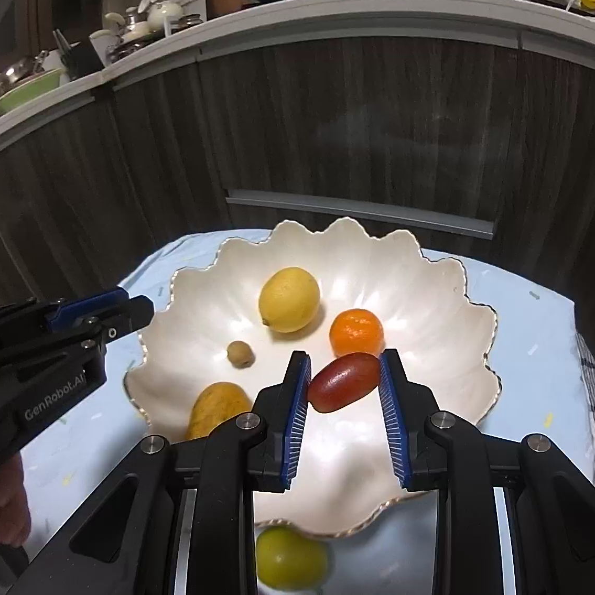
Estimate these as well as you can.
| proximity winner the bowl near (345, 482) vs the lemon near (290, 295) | the bowl |
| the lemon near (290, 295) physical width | 53 millimetres |
